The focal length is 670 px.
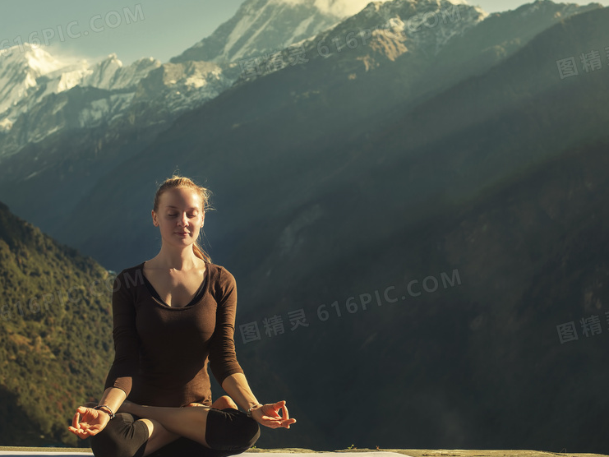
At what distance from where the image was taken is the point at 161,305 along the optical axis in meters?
7.21

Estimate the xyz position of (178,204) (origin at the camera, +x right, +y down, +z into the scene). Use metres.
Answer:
(-1.35, -0.26, 7.27)

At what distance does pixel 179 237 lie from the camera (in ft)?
23.9

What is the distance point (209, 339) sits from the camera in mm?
7596

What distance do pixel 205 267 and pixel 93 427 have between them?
2009mm

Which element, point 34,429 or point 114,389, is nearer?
point 114,389

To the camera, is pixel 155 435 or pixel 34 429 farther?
pixel 34 429

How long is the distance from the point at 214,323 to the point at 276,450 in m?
3.76

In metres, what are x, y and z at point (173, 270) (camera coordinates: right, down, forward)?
(-1.42, 0.45, 7.38)

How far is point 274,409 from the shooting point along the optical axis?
22.6 feet

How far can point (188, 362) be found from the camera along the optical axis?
24.8 ft

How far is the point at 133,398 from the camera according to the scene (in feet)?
25.0

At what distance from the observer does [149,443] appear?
751 centimetres

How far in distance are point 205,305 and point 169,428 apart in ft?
4.82

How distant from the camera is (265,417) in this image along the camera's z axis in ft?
22.9

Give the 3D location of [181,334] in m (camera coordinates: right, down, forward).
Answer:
(-1.33, 1.15, 7.33)

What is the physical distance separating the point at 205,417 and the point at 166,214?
7.47 feet

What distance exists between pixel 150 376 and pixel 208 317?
94cm

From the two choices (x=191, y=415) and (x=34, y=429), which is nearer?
(x=191, y=415)

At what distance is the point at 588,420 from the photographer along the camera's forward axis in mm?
74488

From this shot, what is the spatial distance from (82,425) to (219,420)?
155cm
